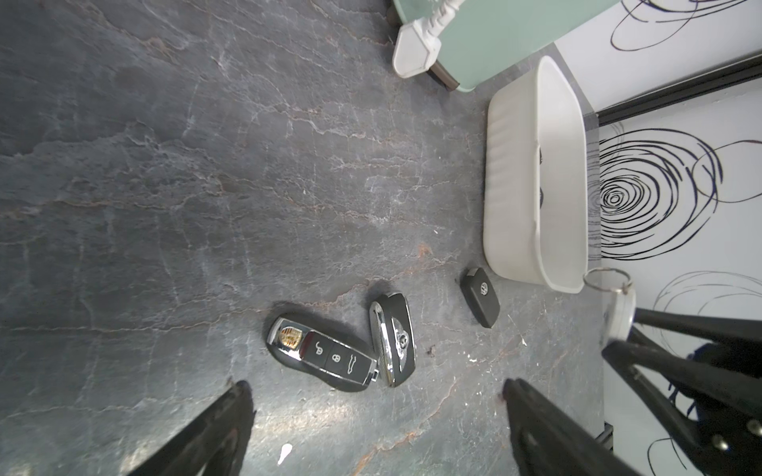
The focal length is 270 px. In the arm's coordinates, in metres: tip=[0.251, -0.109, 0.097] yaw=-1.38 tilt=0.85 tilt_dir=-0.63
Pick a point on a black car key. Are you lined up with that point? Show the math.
Black car key: at (481, 302)
Where the gripper would land if lowered vertically: (292, 341)
Error right in the picture ≈ 0.199 m
Error up in the picture ≈ 0.001 m
Picture right, in the arm's axes = (cos(yaw), sin(yaw)) = (cos(-1.38), sin(-1.38)) = (0.190, -0.982)
Picture up, in the arm's axes = (-sin(yaw), cos(yaw)) = (0.982, 0.190)
Move = error right * picture right + error up * picture up = 0.199 * (0.190, -0.982) + 0.001 * (0.982, 0.190) = (0.039, -0.195) m
Goal = tip + move = (0.251, -0.109) + (0.039, -0.195) = (0.290, -0.304) m
Length of the move = sqrt(0.039^2 + (-0.195)^2) = 0.199 m
Lined up (within 0.02 m)? 0.199 >= 0.02, so no
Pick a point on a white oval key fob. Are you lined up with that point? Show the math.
White oval key fob: at (618, 316)
Where the gripper would land if lowered vertically: (292, 341)
Error right in the picture ≈ 0.170 m
Error up in the picture ≈ 0.009 m
Picture right, in the arm's axes = (cos(yaw), sin(yaw)) = (cos(-1.38), sin(-1.38)) = (0.190, -0.982)
Picture up, in the arm's axes = (-sin(yaw), cos(yaw)) = (0.982, 0.190)
Move = error right * picture right + error up * picture up = 0.170 * (0.190, -0.982) + 0.009 * (0.982, 0.190) = (0.041, -0.165) m
Goal = tip + move = (0.251, -0.109) + (0.041, -0.165) = (0.292, -0.274) m
Length of the move = sqrt(0.041^2 + (-0.165)^2) = 0.170 m
Lined up (within 0.02 m)? 0.170 >= 0.02, so no
